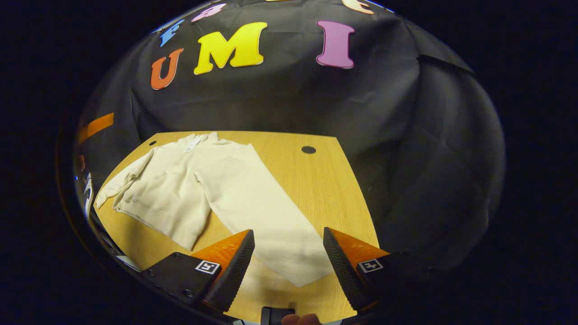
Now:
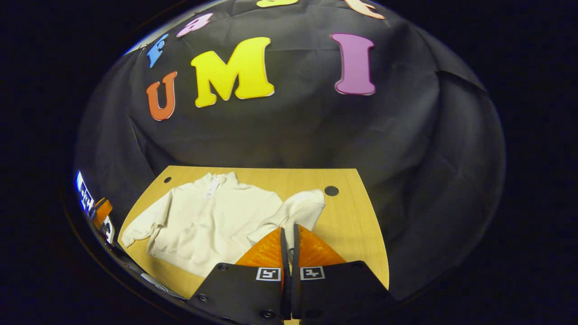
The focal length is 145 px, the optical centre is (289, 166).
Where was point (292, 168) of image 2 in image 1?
[272, 133]
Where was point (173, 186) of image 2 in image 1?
[156, 146]
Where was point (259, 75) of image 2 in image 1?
[252, 49]
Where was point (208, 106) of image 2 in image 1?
[204, 73]
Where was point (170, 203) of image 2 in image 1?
[150, 159]
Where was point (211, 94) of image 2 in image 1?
[209, 63]
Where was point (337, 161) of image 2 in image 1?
[316, 127]
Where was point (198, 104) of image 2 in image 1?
[195, 72]
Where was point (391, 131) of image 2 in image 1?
[370, 103]
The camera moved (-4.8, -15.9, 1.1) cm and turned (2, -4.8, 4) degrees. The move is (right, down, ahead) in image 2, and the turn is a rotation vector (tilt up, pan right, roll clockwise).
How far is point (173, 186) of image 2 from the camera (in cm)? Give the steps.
Same point in image 1: (156, 146)
Lens distortion: too large to triangulate
Depth ≈ 56.9 cm
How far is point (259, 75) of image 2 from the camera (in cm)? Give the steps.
Same point in image 1: (252, 49)
Lens distortion: too large to triangulate
Depth ≈ 41.5 cm
